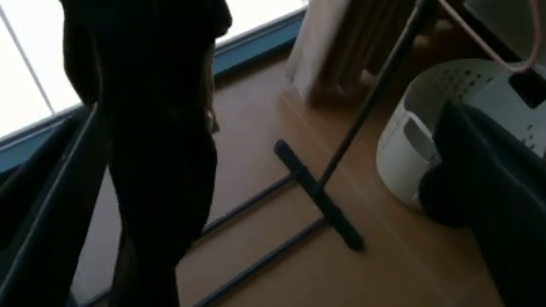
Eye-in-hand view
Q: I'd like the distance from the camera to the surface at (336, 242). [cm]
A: ~126.2 cm
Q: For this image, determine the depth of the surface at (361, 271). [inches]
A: ~49.1 in
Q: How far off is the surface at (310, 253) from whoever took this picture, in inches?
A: ~48.4 in
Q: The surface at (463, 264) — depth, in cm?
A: ~132.5 cm
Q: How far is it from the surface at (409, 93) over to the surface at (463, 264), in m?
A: ~0.528 m
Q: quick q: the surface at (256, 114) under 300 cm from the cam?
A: yes
